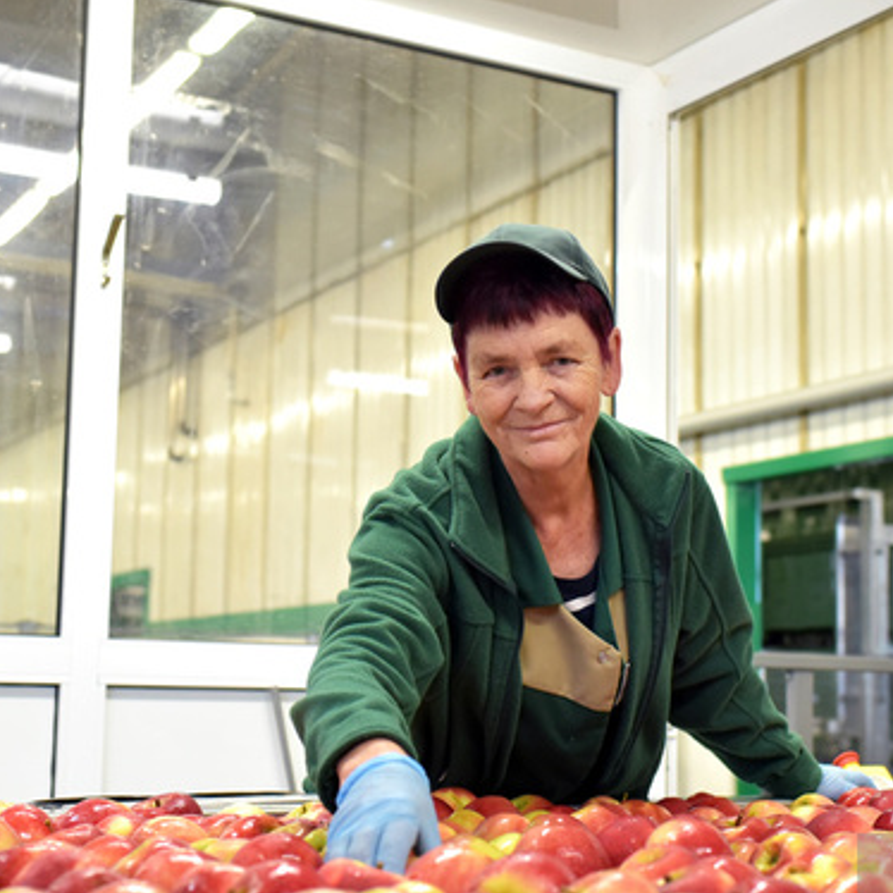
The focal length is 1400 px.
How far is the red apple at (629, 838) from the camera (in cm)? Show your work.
Endpoints: (607, 856), (654, 822)
True span ≈ 5.8 cm
Span in pixels = √((654 - 607)² + (856 - 822)²) = 58 px
Depth = focal length × true span / span in pixels = 1400 × 5.8 / 58 = 140.0 cm
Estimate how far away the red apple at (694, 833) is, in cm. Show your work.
Endpoints: (650, 835), (732, 854)
True span ≈ 7.9 cm
Span in pixels = √((732 - 650)² + (854 - 835)²) = 84 px
Depth = focal length × true span / span in pixels = 1400 × 7.9 / 84 = 131.7 cm
